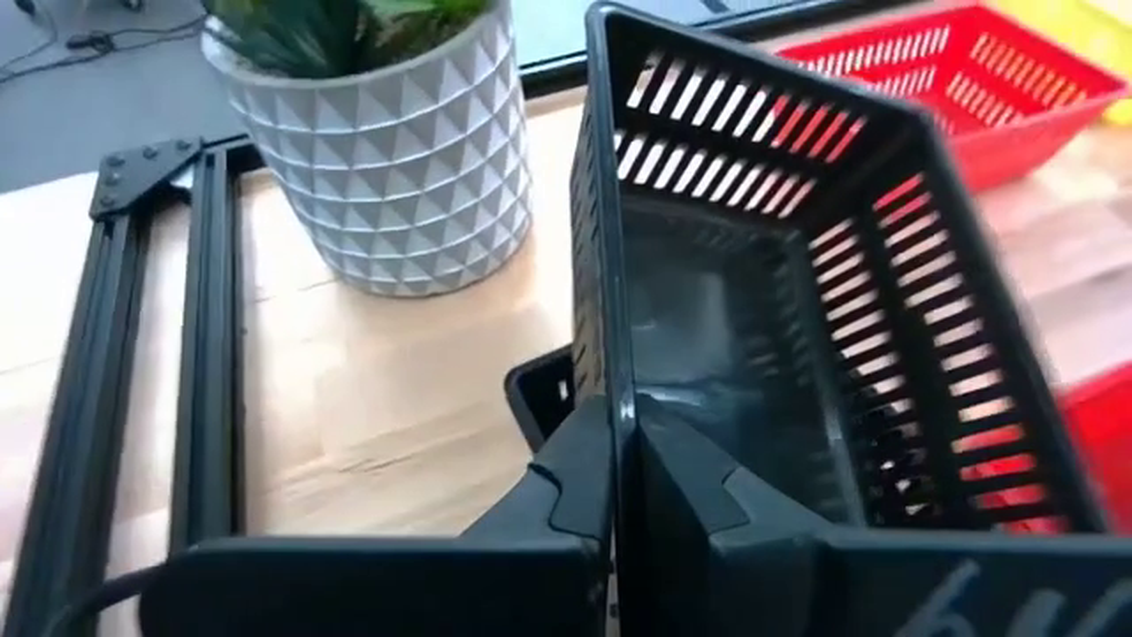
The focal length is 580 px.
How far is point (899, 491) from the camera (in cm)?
15.9
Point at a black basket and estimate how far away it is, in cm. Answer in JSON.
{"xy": [729, 138], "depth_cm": 18.0}
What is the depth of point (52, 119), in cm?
202.2
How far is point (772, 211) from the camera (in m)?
0.201
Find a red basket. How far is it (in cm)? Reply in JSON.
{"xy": [1016, 94], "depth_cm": 35.9}
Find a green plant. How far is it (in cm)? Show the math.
Location: (301, 38)
Edge pixels: (218, 38), (444, 38)
Size in pixels = 444 - 218 = 226 px
True size: about 9.0 cm
Depth = focal length * true size / size in pixels = 580 * 9.0 / 226 = 23.1 cm
